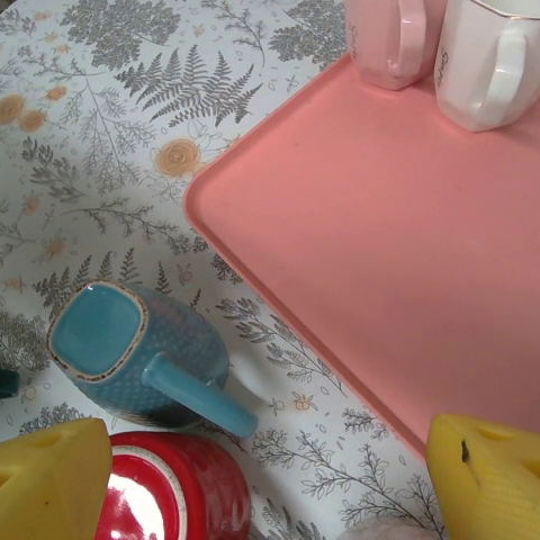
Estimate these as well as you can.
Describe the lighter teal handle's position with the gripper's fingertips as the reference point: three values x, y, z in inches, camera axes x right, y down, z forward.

-2.0, 0.7, 4.9

